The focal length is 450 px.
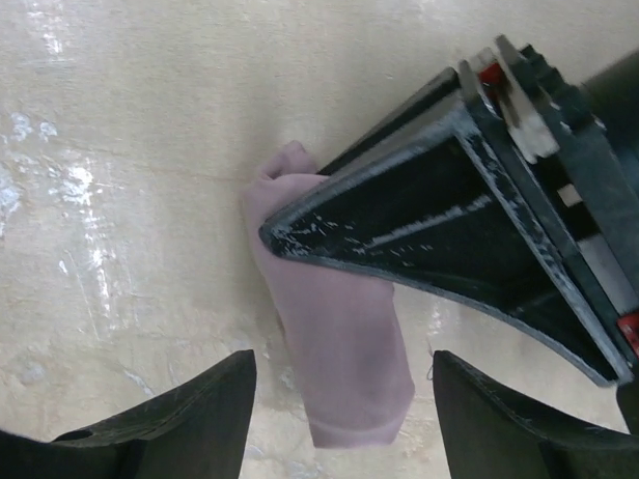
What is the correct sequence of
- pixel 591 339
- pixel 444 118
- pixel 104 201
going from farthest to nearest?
pixel 104 201 > pixel 591 339 > pixel 444 118

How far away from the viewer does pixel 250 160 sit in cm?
17.9

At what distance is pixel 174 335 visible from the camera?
0.189 m

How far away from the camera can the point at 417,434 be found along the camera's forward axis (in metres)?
0.219

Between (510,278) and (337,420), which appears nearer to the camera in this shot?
(510,278)

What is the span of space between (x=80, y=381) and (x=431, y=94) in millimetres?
174

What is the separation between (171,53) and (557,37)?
0.159 m

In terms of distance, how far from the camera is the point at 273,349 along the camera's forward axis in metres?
0.197

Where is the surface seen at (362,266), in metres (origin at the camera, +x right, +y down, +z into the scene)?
(0.014, 0.009, 0.149)

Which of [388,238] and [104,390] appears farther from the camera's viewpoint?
[104,390]

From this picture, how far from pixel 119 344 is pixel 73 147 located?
7.8 cm

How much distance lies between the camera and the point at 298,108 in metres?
0.178

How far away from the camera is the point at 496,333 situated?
0.702ft

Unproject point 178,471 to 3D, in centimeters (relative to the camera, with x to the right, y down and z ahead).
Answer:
(-2.3, 3.8, 7.5)

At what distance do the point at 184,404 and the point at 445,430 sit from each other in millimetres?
67

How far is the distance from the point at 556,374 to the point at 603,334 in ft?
0.390

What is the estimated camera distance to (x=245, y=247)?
186 millimetres

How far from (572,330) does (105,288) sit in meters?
0.167

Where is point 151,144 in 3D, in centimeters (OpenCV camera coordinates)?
(-6.2, -3.5, 17.2)

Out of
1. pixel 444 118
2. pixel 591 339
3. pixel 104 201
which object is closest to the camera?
pixel 444 118

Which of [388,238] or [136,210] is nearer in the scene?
[388,238]

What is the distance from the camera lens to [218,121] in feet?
0.571

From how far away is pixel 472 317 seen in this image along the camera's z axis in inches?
8.27
